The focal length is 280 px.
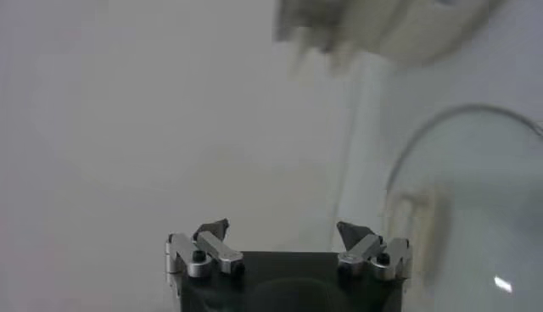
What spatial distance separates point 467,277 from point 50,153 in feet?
2.682

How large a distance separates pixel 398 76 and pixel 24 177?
834mm

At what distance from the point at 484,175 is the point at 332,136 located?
1.417 ft

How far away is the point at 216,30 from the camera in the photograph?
64.4 centimetres

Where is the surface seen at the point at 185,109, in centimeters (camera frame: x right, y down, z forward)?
(-20.6, -11.1, 65.7)

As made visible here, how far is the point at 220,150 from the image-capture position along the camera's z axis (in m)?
0.671

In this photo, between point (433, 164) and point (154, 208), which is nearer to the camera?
point (433, 164)

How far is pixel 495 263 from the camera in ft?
0.787

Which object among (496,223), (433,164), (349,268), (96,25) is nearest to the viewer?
(349,268)

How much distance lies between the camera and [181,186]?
26.51 inches

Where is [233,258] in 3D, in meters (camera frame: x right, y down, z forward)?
(-0.021, 0.054, 0.150)

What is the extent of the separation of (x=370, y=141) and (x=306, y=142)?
0.185 m

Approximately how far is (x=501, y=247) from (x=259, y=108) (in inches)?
20.62

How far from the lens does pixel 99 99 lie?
644 millimetres

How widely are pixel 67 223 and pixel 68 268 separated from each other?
0.372 feet

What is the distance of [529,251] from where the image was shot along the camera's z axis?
0.212m

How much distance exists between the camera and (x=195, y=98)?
656 mm

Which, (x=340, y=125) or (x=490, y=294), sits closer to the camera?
(x=490, y=294)

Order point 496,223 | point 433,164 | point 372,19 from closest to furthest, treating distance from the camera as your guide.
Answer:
point 496,223 → point 372,19 → point 433,164

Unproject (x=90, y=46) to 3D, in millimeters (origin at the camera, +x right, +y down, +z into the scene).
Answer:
(-417, -253, 632)

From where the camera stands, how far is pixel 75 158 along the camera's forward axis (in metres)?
0.654

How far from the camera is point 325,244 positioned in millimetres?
705

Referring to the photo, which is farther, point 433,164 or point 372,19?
point 433,164
